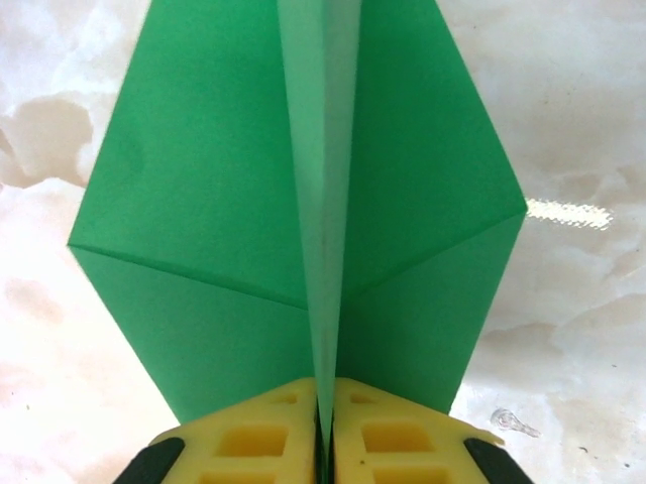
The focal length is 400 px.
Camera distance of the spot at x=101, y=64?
110mm
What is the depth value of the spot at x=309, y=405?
75mm
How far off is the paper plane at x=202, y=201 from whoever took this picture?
88mm
